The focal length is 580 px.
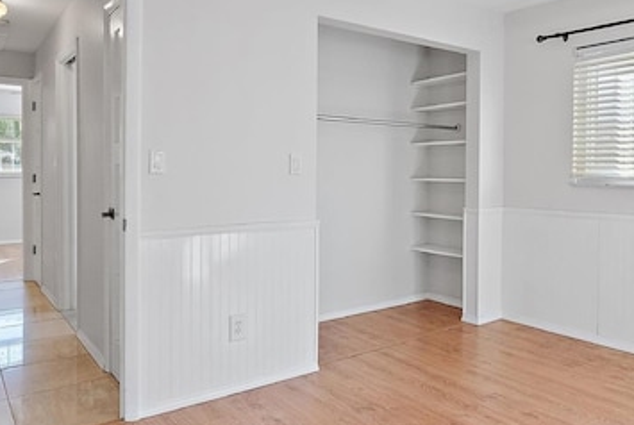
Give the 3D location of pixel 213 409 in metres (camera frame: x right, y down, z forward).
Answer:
(-0.50, 0.97, 2.96)

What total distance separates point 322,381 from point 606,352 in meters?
1.90

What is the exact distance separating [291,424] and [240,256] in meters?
0.90

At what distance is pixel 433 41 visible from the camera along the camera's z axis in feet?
13.1

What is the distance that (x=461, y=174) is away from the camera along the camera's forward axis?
4.86m

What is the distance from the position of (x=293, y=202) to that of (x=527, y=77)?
7.13 ft

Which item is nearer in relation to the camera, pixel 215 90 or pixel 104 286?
pixel 215 90

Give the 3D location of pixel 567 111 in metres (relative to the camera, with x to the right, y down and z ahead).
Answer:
(1.80, -0.72, 4.00)

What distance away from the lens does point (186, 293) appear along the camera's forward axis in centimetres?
299

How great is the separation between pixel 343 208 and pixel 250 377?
71.8 inches

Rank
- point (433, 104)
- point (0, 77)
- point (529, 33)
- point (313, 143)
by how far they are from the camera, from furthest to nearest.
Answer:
point (0, 77) > point (433, 104) > point (529, 33) > point (313, 143)

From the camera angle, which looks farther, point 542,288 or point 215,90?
point 542,288

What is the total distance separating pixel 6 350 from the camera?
396cm

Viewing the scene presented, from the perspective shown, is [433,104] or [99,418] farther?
[433,104]

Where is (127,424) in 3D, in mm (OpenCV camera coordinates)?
(-867, 977, 2814)

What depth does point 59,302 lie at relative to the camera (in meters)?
5.06

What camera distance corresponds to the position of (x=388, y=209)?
4.97 metres

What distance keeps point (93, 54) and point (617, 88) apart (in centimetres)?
342

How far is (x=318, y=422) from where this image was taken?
9.16 feet

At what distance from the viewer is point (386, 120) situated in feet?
15.8

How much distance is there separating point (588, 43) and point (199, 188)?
280cm

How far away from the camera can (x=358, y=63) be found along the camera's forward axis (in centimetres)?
466

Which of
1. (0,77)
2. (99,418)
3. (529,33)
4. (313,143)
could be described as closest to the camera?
(99,418)
